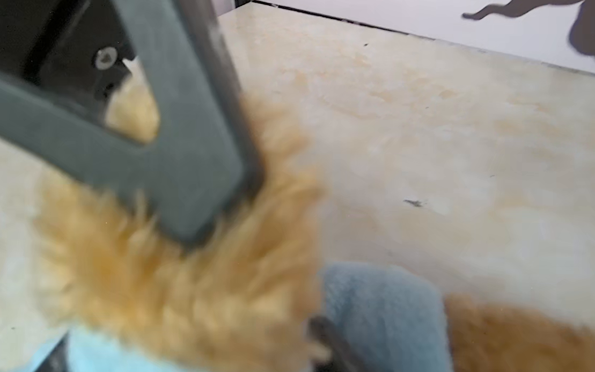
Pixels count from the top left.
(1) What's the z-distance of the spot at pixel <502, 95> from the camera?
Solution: 47.7 centimeters
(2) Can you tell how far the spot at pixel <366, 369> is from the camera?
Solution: 8.5 centimeters
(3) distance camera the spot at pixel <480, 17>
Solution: 57.2 centimeters
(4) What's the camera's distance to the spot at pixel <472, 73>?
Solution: 51.2 centimeters
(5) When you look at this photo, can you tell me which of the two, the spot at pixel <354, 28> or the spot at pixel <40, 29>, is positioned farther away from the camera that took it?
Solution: The spot at pixel <354, 28>
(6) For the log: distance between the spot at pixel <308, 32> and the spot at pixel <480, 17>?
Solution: 24.0 centimeters
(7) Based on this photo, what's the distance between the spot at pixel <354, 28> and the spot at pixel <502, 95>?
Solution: 25.1 centimeters
